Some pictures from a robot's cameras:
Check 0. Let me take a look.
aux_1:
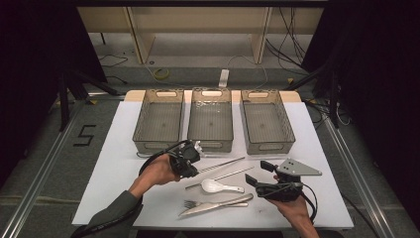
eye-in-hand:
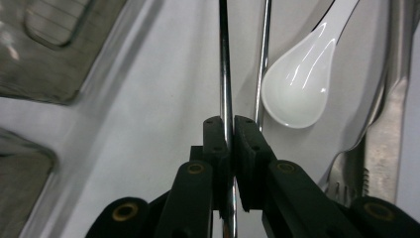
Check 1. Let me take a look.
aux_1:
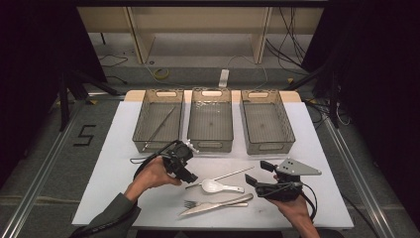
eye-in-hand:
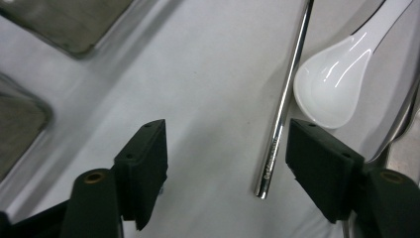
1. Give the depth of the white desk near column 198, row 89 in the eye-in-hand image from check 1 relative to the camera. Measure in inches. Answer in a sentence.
The camera is separated from the white desk near column 198, row 89 in the eye-in-hand image from check 1 by 5.5 inches.
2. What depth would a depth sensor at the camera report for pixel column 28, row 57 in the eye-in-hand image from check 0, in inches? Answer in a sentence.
By my estimate, pixel column 28, row 57 in the eye-in-hand image from check 0 is 4.0 inches from the camera.
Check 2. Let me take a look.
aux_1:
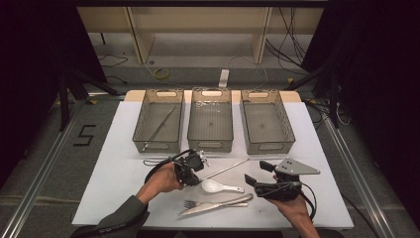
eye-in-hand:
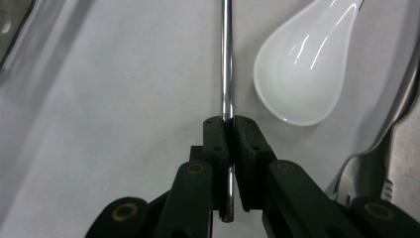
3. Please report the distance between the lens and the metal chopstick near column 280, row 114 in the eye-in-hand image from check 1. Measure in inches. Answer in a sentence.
Looking through the camera, the metal chopstick near column 280, row 114 in the eye-in-hand image from check 1 is about 5.6 inches away.
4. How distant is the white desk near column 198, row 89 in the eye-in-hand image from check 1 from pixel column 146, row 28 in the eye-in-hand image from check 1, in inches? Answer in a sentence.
The distance separating pixel column 146, row 28 in the eye-in-hand image from check 1 and the white desk near column 198, row 89 in the eye-in-hand image from check 1 is roughly 2.1 inches.
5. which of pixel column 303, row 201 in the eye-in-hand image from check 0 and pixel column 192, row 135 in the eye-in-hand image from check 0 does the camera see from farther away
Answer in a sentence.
Between pixel column 303, row 201 in the eye-in-hand image from check 0 and pixel column 192, row 135 in the eye-in-hand image from check 0, the one lying at greater depth is pixel column 192, row 135 in the eye-in-hand image from check 0.
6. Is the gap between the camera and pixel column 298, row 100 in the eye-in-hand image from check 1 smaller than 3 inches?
no
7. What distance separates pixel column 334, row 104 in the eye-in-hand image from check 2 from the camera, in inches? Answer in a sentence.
The camera sees pixel column 334, row 104 in the eye-in-hand image from check 2 at a depth of 3.8 inches.
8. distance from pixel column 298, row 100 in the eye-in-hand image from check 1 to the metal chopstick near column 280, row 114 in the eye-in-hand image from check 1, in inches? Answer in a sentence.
A straight line from pixel column 298, row 100 in the eye-in-hand image from check 1 to the metal chopstick near column 280, row 114 in the eye-in-hand image from check 1 would be 0.9 inches long.
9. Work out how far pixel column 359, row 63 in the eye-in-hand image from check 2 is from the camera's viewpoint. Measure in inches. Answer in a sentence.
The distance from the camera to pixel column 359, row 63 in the eye-in-hand image from check 2 comes out to 4.4 inches.
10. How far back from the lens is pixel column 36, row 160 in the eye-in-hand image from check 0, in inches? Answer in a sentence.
The camera is separated from pixel column 36, row 160 in the eye-in-hand image from check 0 by 5.3 inches.
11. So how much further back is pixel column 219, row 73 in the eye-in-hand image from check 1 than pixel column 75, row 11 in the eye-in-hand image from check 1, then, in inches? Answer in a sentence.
The range offset of pixel column 219, row 73 in the eye-in-hand image from check 1 beyond pixel column 75, row 11 in the eye-in-hand image from check 1 is 1.4 inches.
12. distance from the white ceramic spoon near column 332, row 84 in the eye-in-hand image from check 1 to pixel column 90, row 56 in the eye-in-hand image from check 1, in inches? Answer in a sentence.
As the crow flies, the white ceramic spoon near column 332, row 84 in the eye-in-hand image from check 1 to pixel column 90, row 56 in the eye-in-hand image from check 1 is 6.1 inches.
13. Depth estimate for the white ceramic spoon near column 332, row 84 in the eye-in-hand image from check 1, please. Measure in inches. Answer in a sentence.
The depth at the white ceramic spoon near column 332, row 84 in the eye-in-hand image from check 1 is 5.3 inches.
